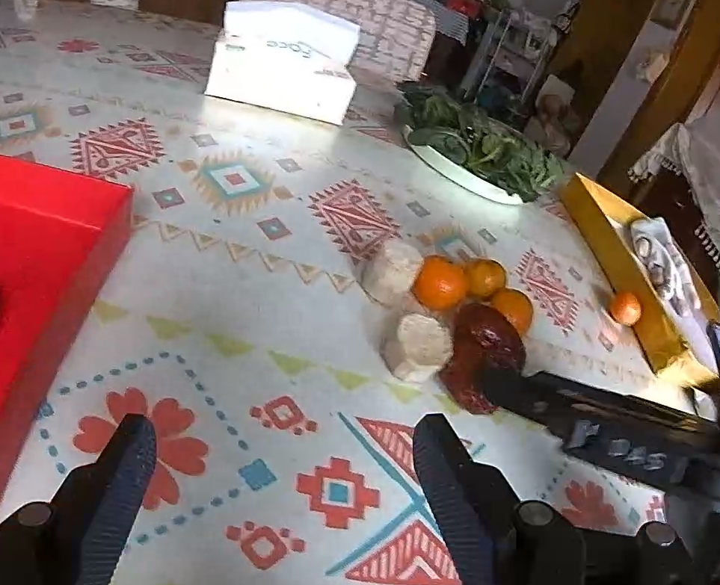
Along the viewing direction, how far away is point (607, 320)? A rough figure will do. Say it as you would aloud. thirty-nine centimetres
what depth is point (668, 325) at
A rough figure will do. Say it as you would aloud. thirty-six centimetres
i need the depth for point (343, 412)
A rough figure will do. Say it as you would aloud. twenty-one centimetres
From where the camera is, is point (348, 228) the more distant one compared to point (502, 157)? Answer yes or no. no
